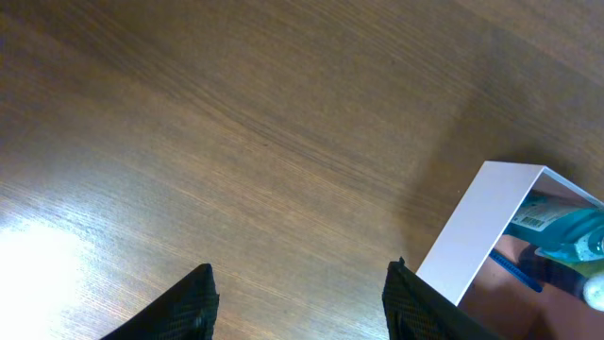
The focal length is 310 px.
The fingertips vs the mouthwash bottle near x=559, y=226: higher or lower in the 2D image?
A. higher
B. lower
B
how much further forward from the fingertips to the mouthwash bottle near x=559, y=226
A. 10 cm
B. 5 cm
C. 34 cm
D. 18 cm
D
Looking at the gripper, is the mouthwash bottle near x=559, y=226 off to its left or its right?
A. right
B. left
A
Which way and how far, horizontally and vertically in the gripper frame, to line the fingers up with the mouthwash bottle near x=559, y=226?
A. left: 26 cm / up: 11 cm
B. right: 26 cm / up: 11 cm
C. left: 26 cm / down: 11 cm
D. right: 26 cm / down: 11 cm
D
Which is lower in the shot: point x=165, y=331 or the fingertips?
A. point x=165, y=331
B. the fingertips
A
